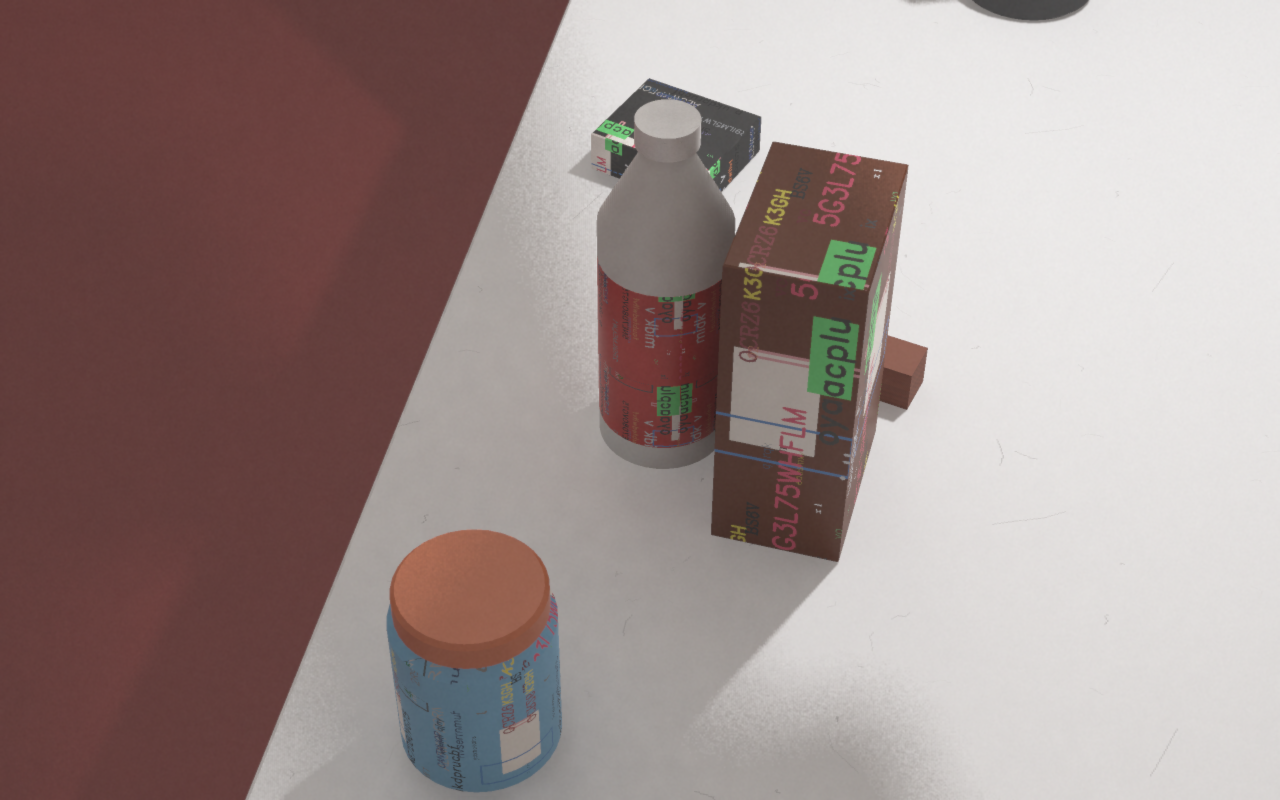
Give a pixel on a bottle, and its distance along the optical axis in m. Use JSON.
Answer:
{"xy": [661, 294], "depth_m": 0.893}

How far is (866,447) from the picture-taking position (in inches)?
37.56

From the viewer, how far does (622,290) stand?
35.43 inches

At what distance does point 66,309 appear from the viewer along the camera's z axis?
2.153 meters

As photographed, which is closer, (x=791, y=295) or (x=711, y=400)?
(x=791, y=295)

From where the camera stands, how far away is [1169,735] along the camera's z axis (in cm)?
85.5

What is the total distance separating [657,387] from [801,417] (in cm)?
9.2

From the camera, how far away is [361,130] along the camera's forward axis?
239.8cm

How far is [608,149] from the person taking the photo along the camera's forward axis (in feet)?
3.719

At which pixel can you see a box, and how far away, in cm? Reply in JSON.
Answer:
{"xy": [804, 347], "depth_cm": 84.0}

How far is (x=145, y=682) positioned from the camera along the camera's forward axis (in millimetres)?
1778

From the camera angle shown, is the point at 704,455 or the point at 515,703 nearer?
the point at 515,703

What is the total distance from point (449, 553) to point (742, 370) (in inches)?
6.23

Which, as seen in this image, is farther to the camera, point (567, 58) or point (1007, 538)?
point (567, 58)

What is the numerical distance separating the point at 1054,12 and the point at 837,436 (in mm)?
510

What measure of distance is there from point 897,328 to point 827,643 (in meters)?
0.225

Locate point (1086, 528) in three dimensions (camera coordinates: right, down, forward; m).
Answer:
(0.218, 0.063, 0.944)

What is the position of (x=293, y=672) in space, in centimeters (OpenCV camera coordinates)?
(-32.0, 25.2, 178.7)

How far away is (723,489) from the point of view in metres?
0.915
